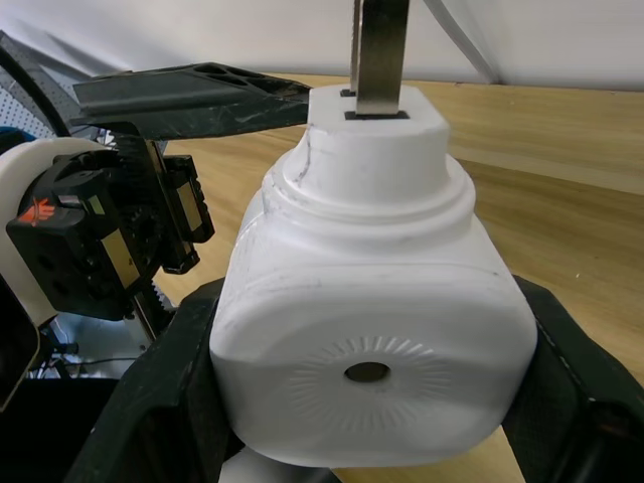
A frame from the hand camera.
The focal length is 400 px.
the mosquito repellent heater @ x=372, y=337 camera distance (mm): 61
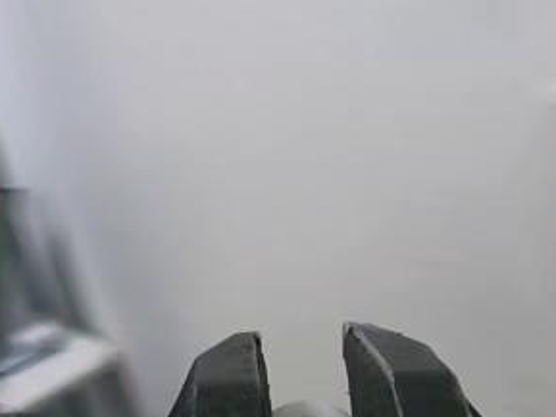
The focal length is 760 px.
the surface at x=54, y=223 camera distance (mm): 896
